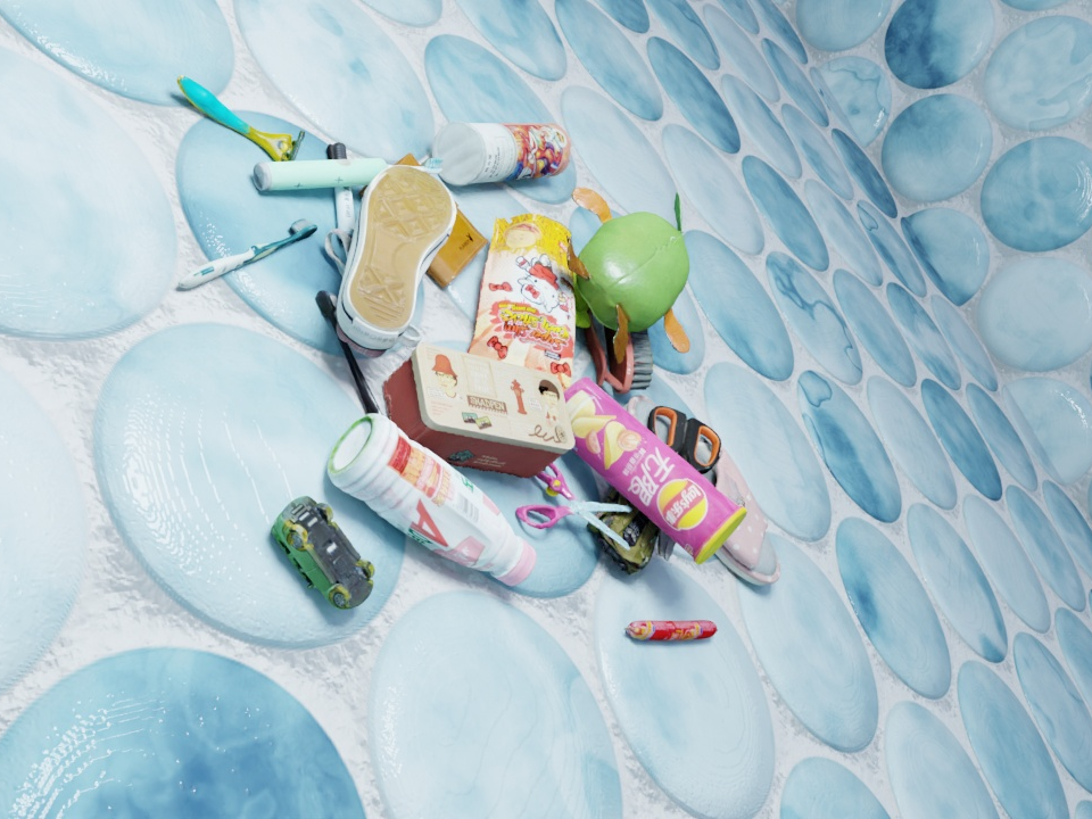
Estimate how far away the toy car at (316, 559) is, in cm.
77.0
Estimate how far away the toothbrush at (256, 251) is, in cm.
89.8
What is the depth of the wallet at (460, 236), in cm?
110.6
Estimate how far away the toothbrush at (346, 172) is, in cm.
102.1
